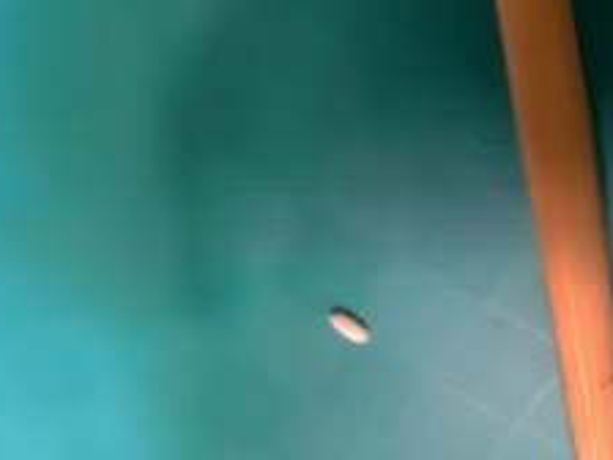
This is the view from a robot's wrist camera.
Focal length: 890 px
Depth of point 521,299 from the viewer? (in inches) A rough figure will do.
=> The depth is 4 in.
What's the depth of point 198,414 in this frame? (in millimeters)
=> It's about 124 mm away.
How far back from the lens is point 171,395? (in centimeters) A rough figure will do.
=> Estimated at 12 cm.
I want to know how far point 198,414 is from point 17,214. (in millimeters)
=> My estimate is 36 mm.
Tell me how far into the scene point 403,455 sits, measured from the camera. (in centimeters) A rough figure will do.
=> About 12 cm.
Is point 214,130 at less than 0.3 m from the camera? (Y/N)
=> Y.
